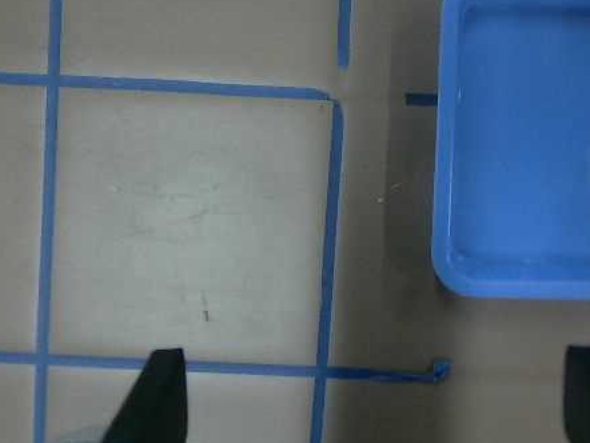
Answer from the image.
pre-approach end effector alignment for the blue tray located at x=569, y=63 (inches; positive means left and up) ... -7, 3
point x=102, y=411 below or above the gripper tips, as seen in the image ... below
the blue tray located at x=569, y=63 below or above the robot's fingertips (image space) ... above
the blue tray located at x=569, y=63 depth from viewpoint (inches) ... 21
